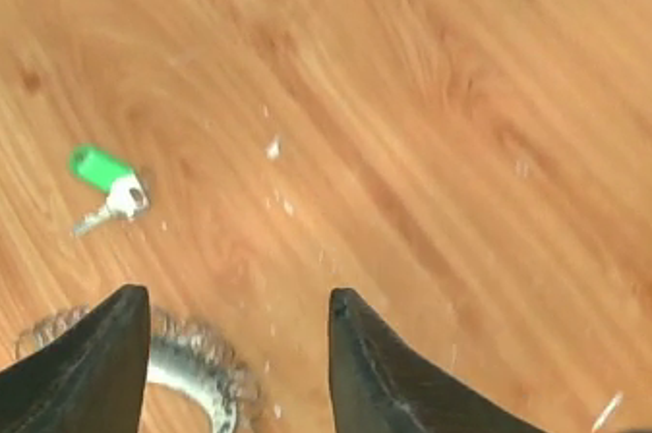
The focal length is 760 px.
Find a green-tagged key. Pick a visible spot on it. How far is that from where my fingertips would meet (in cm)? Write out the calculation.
Where the fingertips would meet: pixel (236, 307), depth ≈ 14.9 cm
Green-tagged key: pixel (91, 163), depth ≈ 48.6 cm
Ahead = object depth - fingertip depth = 48.6 - 14.9 = 33.7 cm
Right of the fingertips ≈ -10.8 cm
Down from the fingertips ≈ -4.8 cm
Total distance = √(ahead² + right² + down²) = √(33.7² + (-10.8)² + (-4.8)²) = 35.7 cm
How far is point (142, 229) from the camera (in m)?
0.47
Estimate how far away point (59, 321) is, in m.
0.45
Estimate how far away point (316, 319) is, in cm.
45.1
